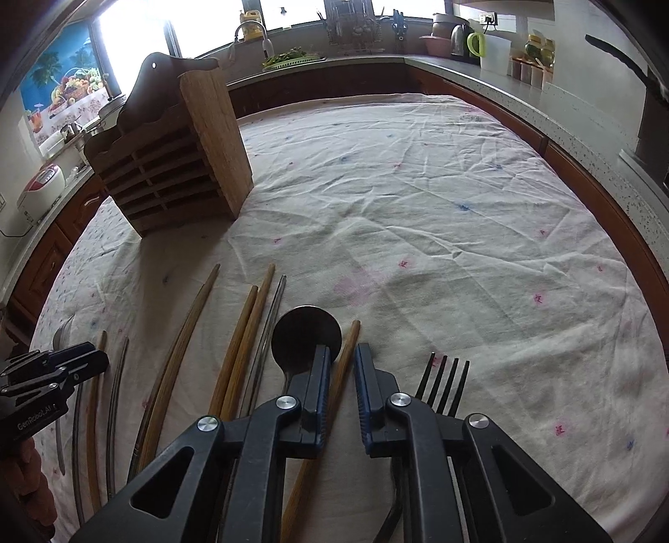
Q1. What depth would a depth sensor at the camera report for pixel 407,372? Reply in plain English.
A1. Relative to the camera, pixel 407,372 sits at a depth of 4.7 inches.

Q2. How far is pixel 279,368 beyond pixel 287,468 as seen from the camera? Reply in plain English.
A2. Behind pixel 287,468, at a greater camera distance, sits pixel 279,368, by 1.2 inches.

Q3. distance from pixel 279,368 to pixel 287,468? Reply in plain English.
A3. The straight-line distance between pixel 279,368 and pixel 287,468 is 2.1 inches.

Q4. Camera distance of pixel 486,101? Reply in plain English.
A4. The camera is separated from pixel 486,101 by 13.9 inches.

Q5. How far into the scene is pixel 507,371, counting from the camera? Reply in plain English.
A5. Pixel 507,371 is at a depth of 4.2 inches.

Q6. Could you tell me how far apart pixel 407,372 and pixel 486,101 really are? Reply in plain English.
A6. The distance of pixel 407,372 from pixel 486,101 is about 21.4 inches.

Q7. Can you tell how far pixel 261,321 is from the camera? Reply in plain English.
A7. The estimated depth of pixel 261,321 from the camera is 5.7 inches.

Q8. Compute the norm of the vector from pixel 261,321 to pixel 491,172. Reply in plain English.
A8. In the real scene, pixel 261,321 and pixel 491,172 are separated by 9.8 inches, point to point.

